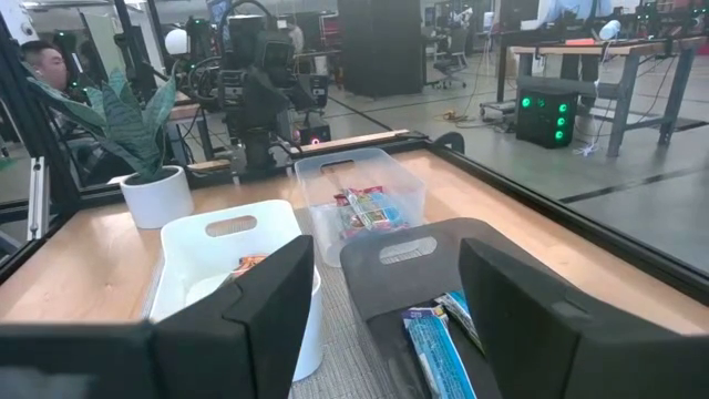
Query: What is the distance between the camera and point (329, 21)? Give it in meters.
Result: 4.52
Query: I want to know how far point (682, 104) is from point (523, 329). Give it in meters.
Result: 4.74
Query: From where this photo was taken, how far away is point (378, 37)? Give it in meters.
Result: 4.71
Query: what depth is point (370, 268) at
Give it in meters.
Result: 0.33
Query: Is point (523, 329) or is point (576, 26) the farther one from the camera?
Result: point (576, 26)
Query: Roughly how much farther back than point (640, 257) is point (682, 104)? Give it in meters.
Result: 3.10
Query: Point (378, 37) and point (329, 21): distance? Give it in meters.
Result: 0.66
